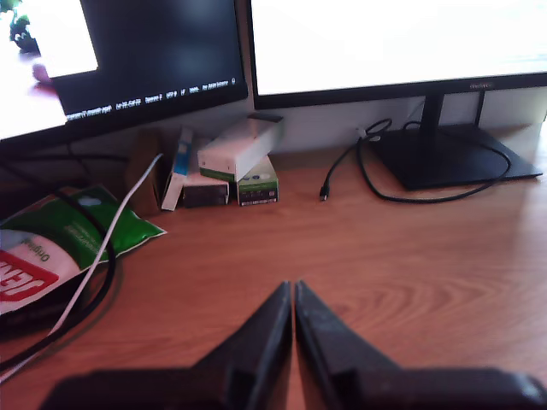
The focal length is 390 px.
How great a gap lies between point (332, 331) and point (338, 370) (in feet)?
0.06

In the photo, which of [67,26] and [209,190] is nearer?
[67,26]

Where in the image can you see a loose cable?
[359, 166]

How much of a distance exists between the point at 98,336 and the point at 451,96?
579mm

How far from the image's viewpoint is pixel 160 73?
412mm

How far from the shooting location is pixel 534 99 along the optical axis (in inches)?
24.82

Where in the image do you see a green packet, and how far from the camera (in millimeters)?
(68, 235), 400 millimeters

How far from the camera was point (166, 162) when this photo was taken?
1.813 feet

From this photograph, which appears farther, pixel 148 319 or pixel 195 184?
pixel 195 184

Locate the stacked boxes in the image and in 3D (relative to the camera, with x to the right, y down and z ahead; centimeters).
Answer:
[235,158], at (-5.1, -6.0, 44.8)

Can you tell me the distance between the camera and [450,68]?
0.44 metres

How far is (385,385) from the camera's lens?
54mm

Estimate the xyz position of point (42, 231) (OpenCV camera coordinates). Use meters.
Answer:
(-0.246, 0.022, 0.404)

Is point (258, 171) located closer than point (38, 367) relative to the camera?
No

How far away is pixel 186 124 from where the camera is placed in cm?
55.9

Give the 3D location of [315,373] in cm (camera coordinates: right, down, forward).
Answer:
(0.8, 3.8, 8.9)

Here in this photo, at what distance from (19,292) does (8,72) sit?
18.9 cm

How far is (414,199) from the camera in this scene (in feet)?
1.53

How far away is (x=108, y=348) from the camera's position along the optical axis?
11.85 inches

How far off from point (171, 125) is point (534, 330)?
1.594 feet
